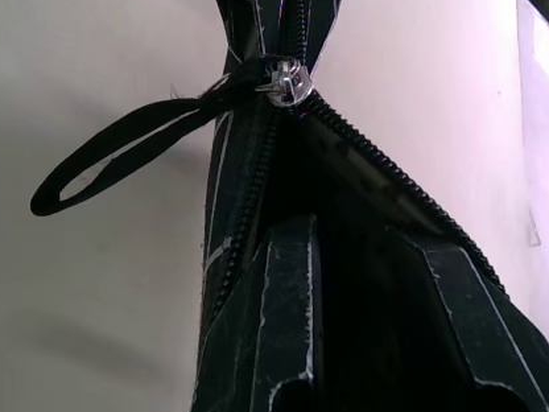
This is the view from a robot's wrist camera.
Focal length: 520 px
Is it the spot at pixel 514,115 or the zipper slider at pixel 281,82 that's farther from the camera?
the spot at pixel 514,115
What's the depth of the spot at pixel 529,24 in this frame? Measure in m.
around 0.567 meters
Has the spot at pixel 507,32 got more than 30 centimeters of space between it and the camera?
yes
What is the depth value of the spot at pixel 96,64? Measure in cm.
around 22.5 centimeters
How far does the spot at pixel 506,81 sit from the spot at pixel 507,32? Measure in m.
around 0.086 meters
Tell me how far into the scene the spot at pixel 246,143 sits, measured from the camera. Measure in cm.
around 10.5 centimeters
